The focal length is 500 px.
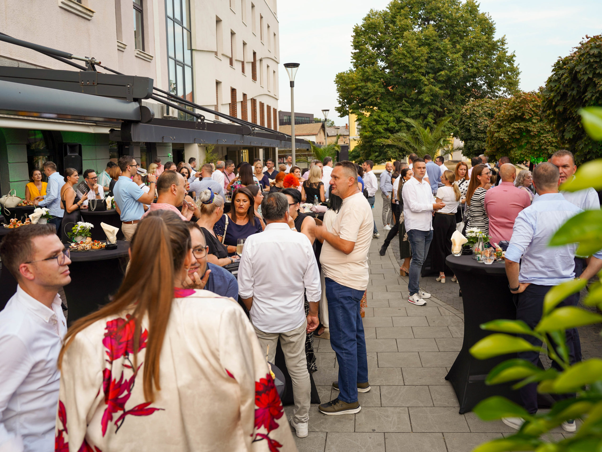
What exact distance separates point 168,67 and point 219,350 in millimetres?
20849

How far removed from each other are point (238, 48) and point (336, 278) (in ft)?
98.8

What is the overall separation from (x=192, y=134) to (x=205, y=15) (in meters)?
15.8

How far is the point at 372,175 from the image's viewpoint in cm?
1376

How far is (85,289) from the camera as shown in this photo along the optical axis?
572 cm

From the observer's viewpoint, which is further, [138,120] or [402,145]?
[402,145]

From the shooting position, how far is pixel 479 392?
14.0 ft

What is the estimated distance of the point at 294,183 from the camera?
8422 mm

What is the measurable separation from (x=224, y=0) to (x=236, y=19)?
2.66 metres

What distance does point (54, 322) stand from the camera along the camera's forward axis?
238cm

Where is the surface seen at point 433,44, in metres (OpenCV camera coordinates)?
(8.69, -11.90, 32.49)

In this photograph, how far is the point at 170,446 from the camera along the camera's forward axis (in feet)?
5.76

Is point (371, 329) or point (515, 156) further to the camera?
point (515, 156)

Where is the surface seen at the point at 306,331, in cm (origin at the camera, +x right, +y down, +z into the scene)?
(5, 96, 449)

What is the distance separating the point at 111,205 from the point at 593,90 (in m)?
8.48

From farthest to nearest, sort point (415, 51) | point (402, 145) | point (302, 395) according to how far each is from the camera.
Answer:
1. point (415, 51)
2. point (402, 145)
3. point (302, 395)

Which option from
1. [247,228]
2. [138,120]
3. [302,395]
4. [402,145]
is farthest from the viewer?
[402,145]

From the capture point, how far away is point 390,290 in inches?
324

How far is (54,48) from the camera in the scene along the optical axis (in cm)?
1200

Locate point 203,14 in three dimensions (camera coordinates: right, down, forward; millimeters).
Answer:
(-4769, -10297, 24175)

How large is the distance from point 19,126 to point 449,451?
9.90 metres

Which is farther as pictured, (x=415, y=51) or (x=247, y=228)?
(x=415, y=51)

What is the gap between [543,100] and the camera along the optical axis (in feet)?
30.4
